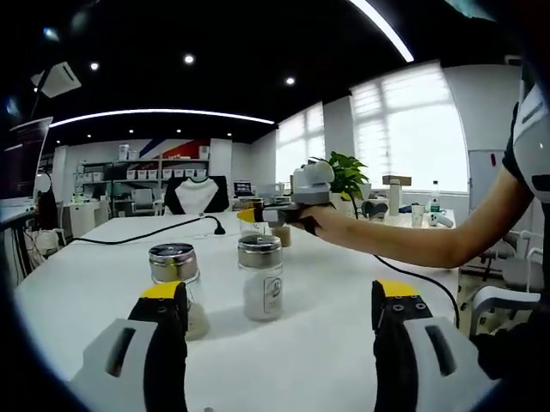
| point (374, 188) depth from viewpoint | 2.33 meters |
| point (323, 186) observed depth | 0.31 meters |
| less depth (point (345, 124) vs point (173, 146)) | Point (345, 124) |
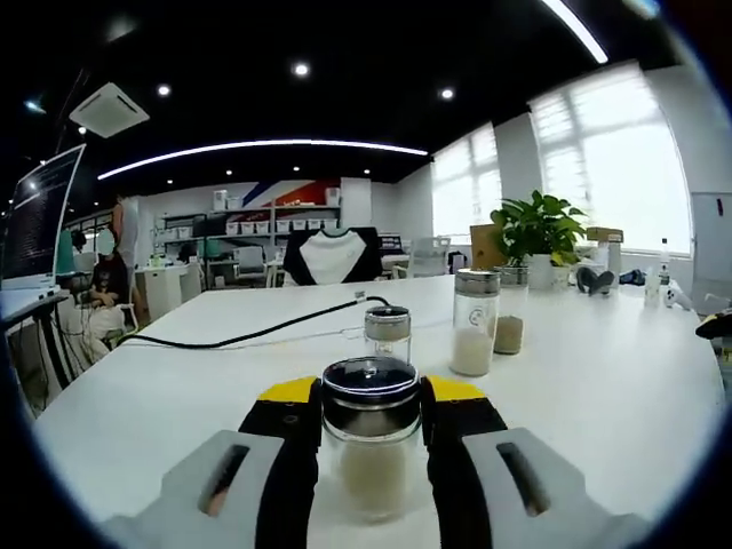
| point (336, 259) depth from viewpoint | 1.12 meters |
| point (398, 132) observed depth | 3.57 meters |
| less depth (point (170, 292) vs point (315, 257)) | Point (315, 257) |
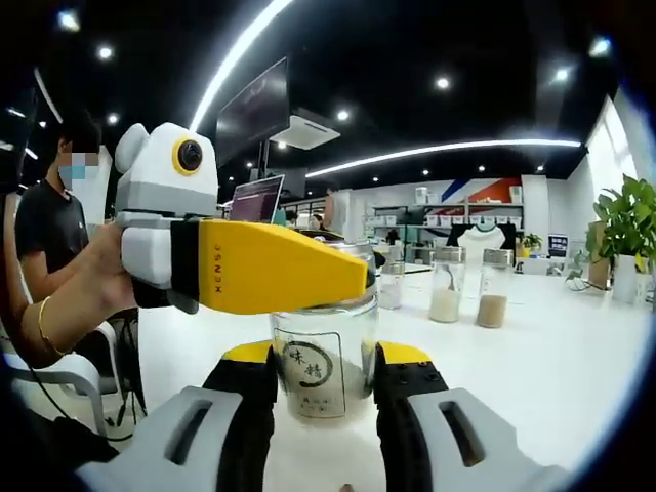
| point (492, 214) depth from viewpoint | 3.69 meters |
| point (421, 117) observed depth | 2.82 meters |
| less depth (point (333, 117) vs point (241, 69)) | Point (241, 69) |
